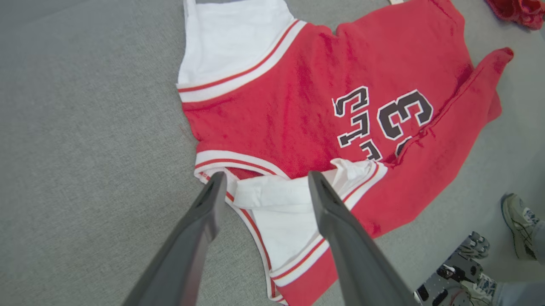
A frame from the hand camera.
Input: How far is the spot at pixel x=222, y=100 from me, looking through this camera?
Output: Roughly 20.6 centimetres
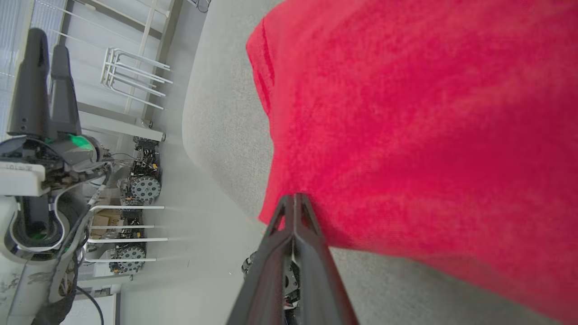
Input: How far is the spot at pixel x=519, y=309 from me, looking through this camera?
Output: Roughly 7.5 centimetres
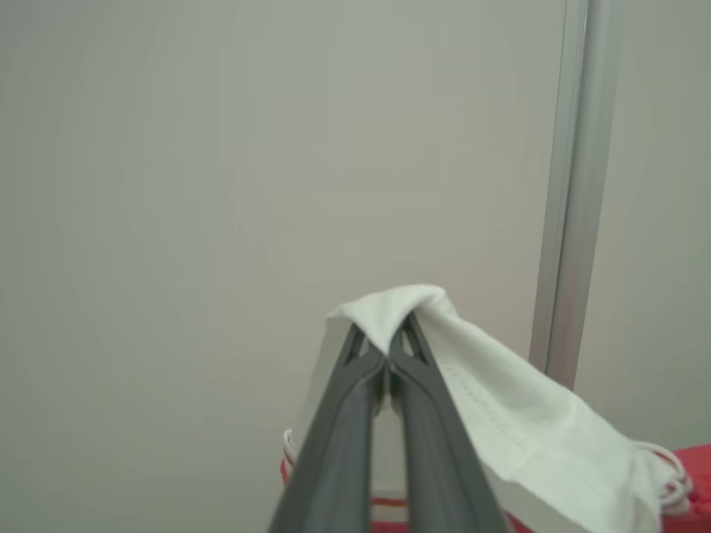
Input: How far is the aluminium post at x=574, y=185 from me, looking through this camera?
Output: Roughly 39.7 centimetres
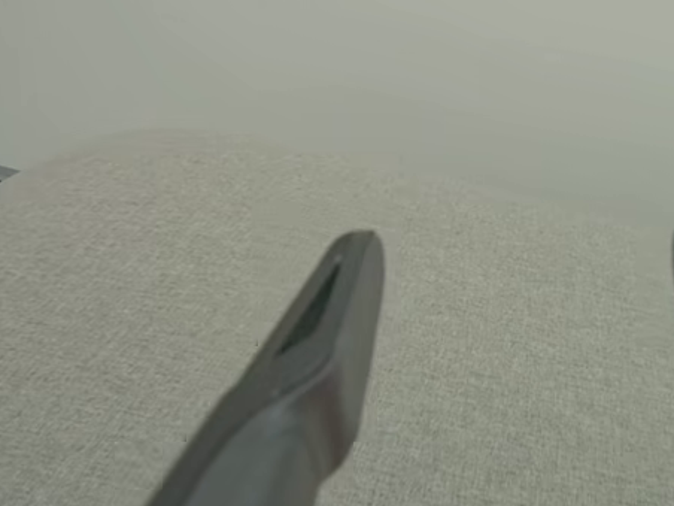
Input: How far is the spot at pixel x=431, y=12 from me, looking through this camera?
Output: Roughly 73.7 centimetres
